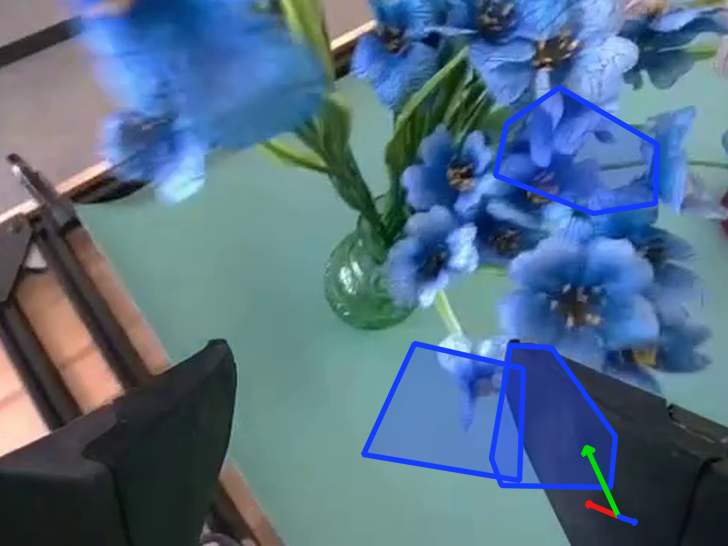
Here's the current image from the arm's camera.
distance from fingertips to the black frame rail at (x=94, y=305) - 338 mm.
